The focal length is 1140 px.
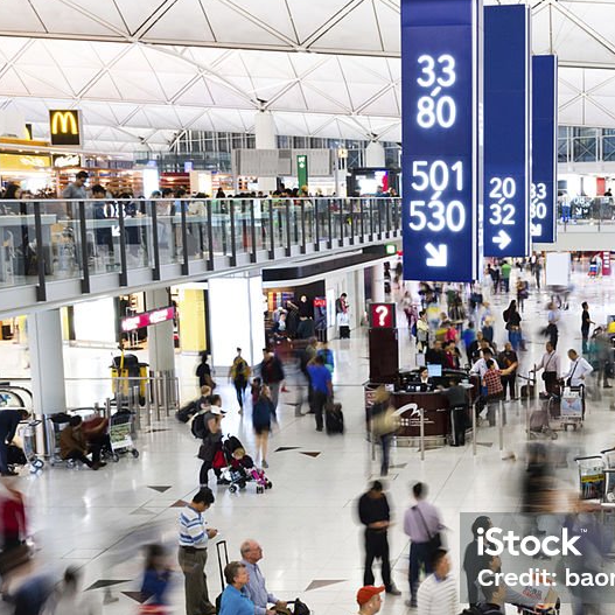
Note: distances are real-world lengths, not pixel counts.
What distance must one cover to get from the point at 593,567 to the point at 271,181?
51.5 m

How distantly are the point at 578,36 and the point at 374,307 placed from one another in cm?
1255

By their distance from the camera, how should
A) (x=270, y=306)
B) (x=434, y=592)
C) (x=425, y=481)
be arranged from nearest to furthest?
(x=434, y=592) < (x=425, y=481) < (x=270, y=306)

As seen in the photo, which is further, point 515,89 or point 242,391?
point 242,391

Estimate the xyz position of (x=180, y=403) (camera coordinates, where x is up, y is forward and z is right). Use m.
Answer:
(-2.61, 30.99, -3.46)

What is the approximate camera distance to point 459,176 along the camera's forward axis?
488 inches

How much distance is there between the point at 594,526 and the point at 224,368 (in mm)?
23197

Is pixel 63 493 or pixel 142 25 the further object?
pixel 142 25

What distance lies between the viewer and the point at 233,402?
30.4 metres

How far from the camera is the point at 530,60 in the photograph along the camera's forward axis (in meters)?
21.9

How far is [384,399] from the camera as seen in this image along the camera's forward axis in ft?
67.1

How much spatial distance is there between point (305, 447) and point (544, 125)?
9.05 m

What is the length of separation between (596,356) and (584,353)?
46.4 inches

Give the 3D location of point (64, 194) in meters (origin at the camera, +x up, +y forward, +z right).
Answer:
(2.15, 22.03, -4.63)

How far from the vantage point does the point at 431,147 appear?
12523 mm

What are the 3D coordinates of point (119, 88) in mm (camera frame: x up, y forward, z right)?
(11321, 59777, -9703)

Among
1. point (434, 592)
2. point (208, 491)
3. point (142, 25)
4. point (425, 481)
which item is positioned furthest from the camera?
point (142, 25)

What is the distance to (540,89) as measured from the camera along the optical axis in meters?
25.8

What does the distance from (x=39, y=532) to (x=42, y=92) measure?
46028 millimetres

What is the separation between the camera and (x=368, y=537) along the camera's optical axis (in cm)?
1358

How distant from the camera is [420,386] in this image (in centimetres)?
2558

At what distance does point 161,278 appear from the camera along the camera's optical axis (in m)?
23.3

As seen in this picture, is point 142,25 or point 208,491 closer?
point 208,491
